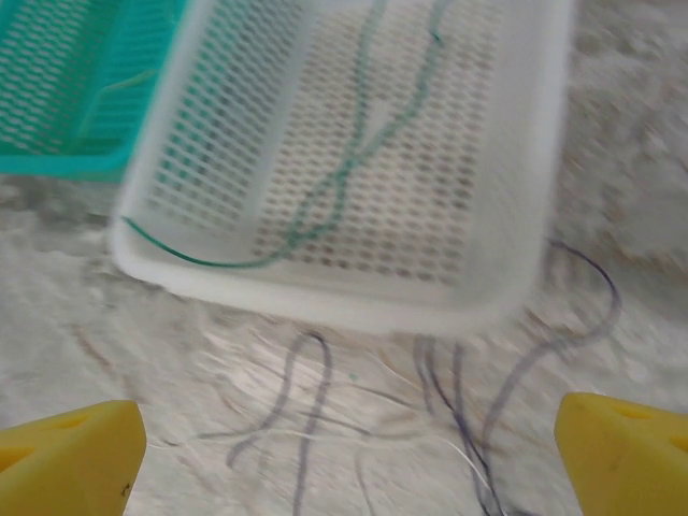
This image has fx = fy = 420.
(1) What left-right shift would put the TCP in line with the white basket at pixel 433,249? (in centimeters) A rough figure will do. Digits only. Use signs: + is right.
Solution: 6
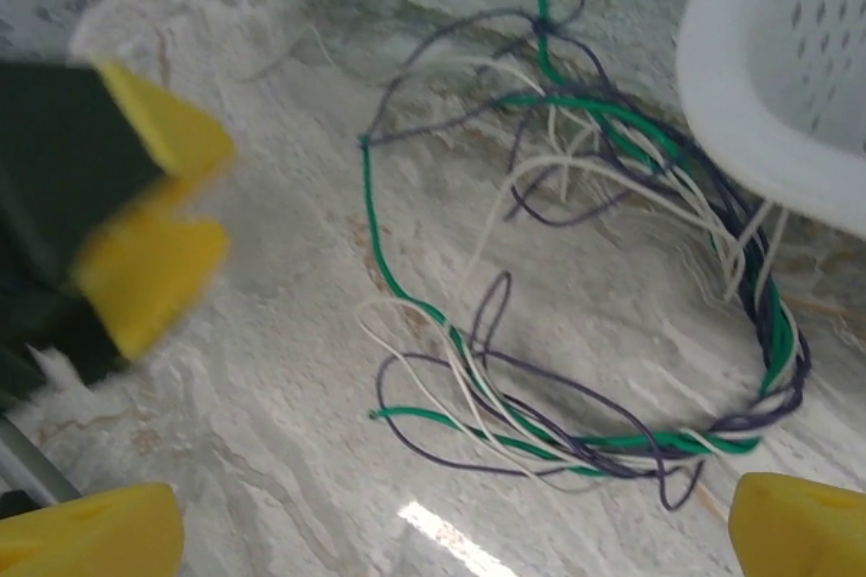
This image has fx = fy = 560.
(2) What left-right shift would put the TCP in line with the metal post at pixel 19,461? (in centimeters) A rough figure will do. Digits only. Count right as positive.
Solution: -28
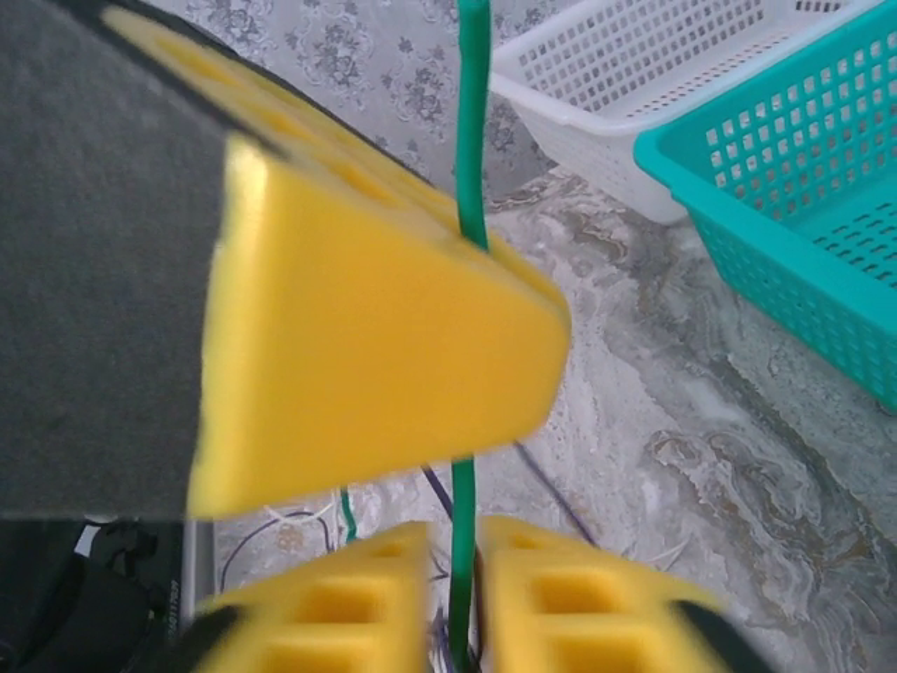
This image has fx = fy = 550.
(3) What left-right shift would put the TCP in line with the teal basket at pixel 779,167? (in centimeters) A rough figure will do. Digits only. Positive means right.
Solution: 20
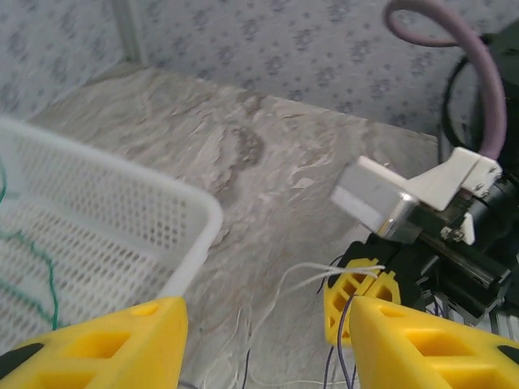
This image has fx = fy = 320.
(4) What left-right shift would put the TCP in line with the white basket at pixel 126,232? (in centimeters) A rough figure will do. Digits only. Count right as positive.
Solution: -17
